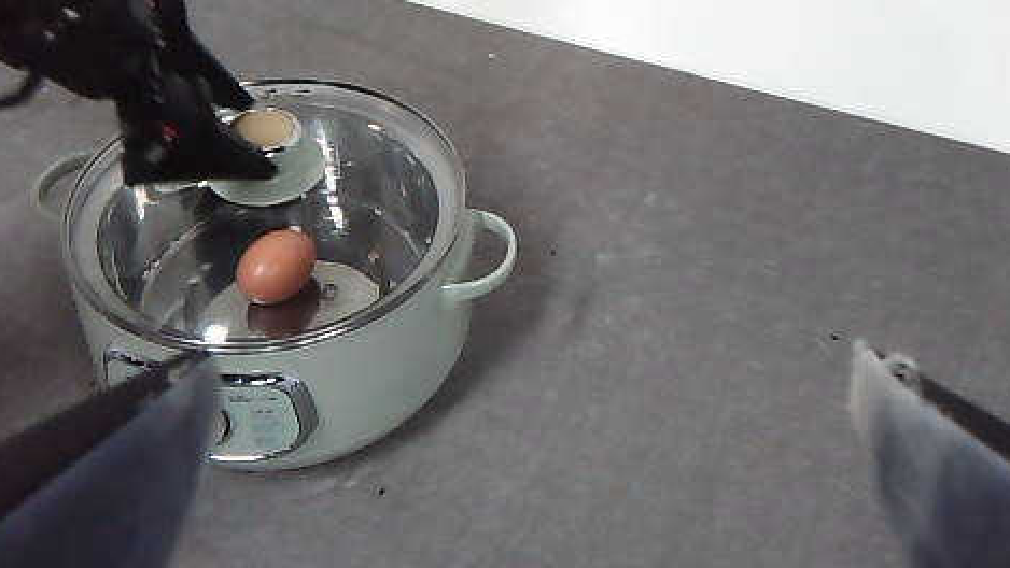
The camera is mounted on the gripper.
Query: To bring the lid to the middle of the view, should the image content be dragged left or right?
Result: right
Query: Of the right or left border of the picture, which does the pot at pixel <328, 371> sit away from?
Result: right
